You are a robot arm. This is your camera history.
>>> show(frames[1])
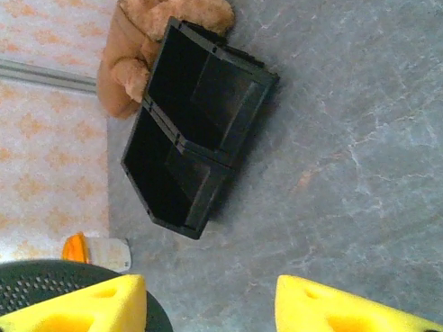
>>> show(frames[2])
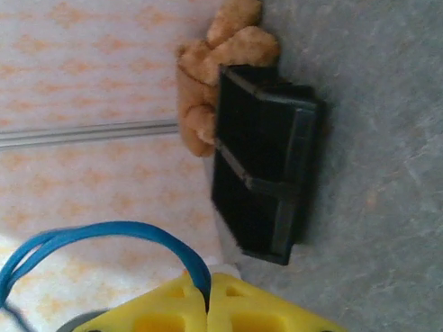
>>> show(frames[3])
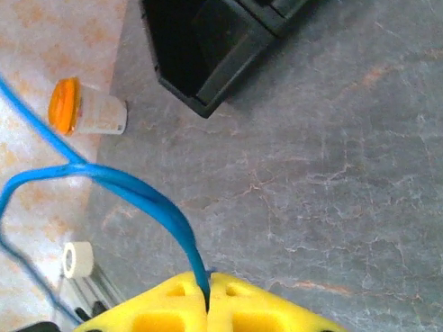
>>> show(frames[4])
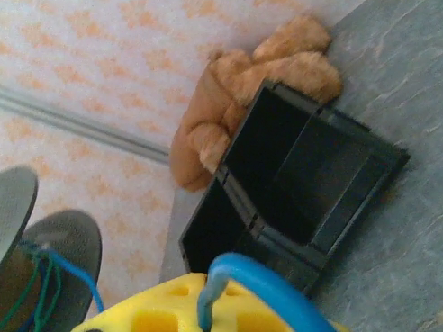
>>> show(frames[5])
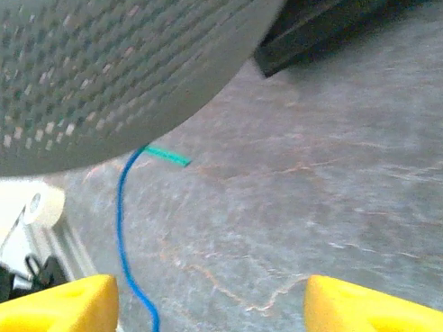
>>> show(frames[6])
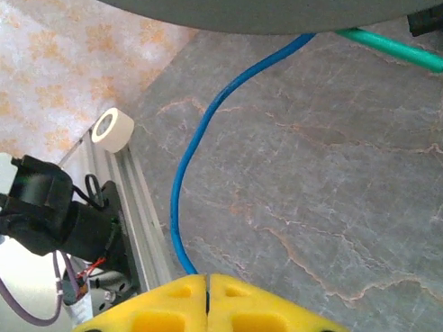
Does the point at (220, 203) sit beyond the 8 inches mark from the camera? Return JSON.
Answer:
{"result": true}
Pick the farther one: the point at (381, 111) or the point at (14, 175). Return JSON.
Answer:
{"result": "point at (14, 175)"}
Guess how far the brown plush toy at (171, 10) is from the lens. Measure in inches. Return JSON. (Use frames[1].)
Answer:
{"result_in": 18.7}
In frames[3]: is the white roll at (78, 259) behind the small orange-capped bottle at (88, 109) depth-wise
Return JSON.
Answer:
{"result": true}
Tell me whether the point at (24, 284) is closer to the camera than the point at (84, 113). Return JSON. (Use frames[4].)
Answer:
{"result": true}
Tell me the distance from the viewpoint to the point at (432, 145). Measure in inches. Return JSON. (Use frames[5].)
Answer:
{"result_in": 9.6}
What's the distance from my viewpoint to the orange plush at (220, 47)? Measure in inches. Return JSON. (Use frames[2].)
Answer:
{"result_in": 20.5}
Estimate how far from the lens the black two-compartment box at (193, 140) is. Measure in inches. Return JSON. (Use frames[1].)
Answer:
{"result_in": 16.8}
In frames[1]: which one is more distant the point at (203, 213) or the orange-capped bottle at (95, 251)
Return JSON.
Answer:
{"result": "orange-capped bottle at (95, 251)"}
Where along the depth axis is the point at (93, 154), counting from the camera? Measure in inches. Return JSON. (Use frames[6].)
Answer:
{"result_in": 24.7}
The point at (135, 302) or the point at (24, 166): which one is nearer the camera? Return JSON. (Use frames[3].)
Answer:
{"result": "point at (135, 302)"}
